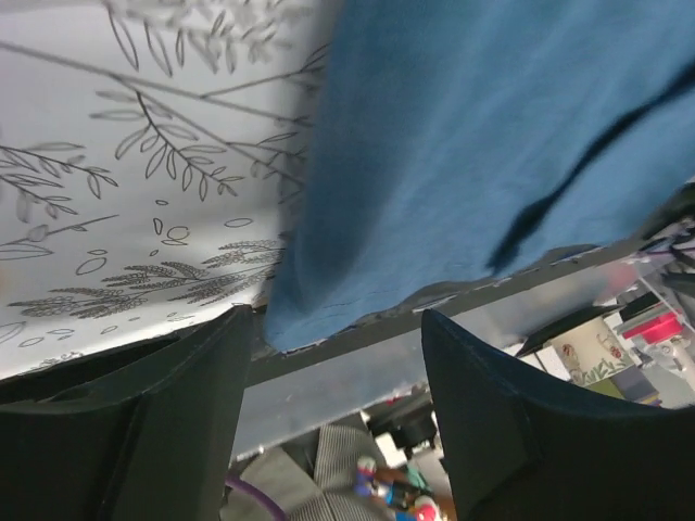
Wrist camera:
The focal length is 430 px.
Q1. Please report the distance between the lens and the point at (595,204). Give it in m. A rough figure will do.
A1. 0.21 m

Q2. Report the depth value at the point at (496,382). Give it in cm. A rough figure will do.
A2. 8 cm

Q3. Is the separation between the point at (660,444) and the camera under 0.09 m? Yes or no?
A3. yes

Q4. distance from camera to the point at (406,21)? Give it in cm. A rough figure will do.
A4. 7 cm

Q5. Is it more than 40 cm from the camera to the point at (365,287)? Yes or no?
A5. no

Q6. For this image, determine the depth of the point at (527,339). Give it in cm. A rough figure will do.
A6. 80 cm

